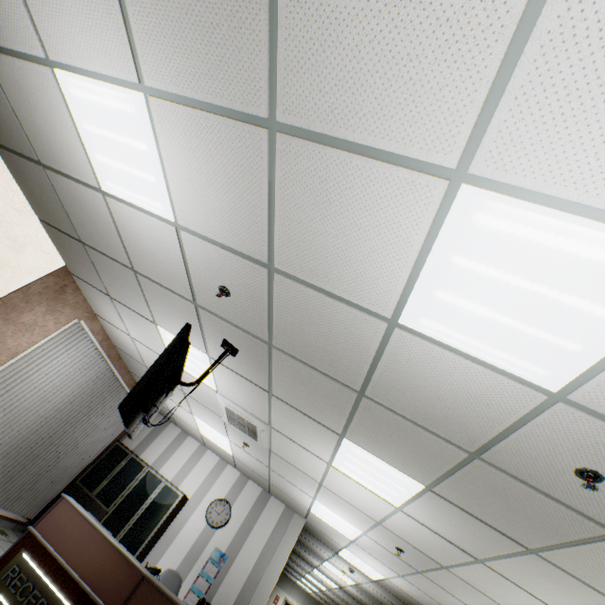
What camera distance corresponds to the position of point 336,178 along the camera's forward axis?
1.65m

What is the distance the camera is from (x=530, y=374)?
175 centimetres

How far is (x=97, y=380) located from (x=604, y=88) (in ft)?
25.5

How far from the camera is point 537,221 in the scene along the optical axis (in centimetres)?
130

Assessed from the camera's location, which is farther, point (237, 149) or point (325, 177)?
point (237, 149)

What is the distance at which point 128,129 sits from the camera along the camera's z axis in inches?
88.9

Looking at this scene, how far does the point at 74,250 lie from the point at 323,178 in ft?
14.1

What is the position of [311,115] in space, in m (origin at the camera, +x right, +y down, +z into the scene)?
(0.04, -0.94, 1.52)

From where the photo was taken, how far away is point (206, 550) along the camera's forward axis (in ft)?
21.3

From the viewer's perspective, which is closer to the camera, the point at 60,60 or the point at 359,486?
the point at 60,60

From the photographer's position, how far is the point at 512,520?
2729 mm

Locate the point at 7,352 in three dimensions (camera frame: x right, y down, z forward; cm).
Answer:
(-457, 77, 468)

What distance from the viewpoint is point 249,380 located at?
391 centimetres

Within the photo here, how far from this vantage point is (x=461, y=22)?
1.06 m

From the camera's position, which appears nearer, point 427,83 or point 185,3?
point 427,83

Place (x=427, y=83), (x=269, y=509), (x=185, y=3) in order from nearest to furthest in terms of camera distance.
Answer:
(x=427, y=83), (x=185, y=3), (x=269, y=509)

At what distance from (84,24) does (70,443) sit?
7400 millimetres

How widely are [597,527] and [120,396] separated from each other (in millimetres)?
8066

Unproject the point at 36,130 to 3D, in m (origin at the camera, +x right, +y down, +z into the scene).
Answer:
(-2.57, -1.66, 2.92)

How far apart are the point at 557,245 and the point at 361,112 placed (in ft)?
3.43

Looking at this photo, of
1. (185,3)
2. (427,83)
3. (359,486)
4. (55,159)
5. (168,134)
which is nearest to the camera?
(427,83)

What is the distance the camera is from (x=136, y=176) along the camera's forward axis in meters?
2.54

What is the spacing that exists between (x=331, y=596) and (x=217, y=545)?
10.9 meters
